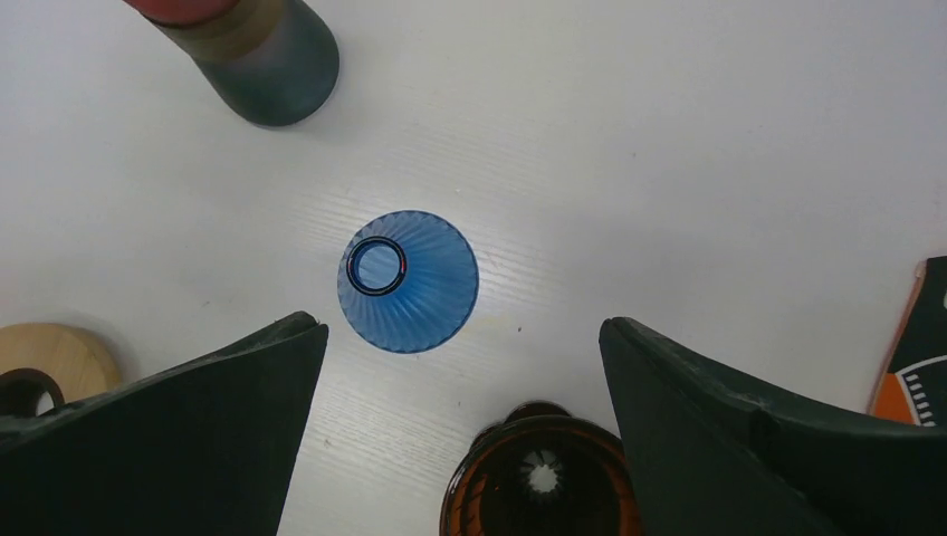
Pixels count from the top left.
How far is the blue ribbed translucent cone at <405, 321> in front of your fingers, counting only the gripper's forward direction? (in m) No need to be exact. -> 0.09 metres
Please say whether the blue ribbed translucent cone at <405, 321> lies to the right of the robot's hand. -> no
